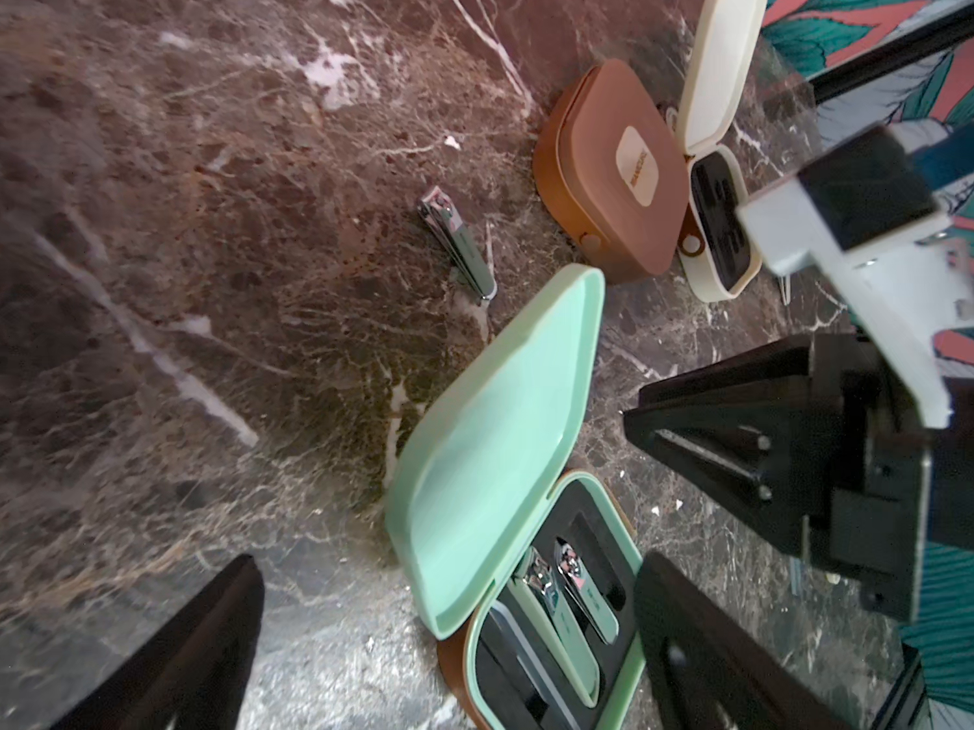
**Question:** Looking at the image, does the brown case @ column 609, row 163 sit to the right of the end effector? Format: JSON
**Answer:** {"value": true}

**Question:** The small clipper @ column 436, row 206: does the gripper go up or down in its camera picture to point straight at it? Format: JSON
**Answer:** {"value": "up"}

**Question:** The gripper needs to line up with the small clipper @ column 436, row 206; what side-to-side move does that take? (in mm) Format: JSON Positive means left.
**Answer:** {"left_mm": 4}

